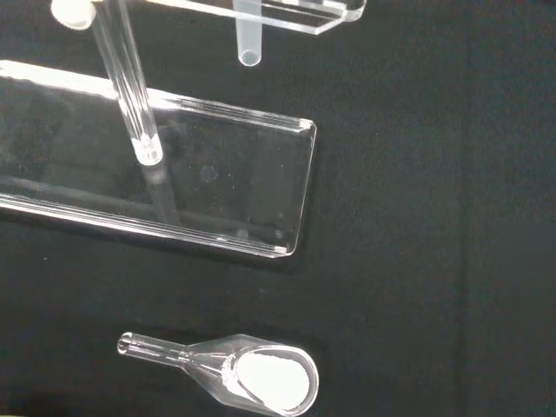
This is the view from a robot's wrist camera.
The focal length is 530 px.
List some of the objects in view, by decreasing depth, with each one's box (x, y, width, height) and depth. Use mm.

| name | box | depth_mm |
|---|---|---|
| glass weighing funnel | [117, 333, 202, 84] | 270 |
| translucent plastic tube | [233, 0, 29, 67] | 217 |

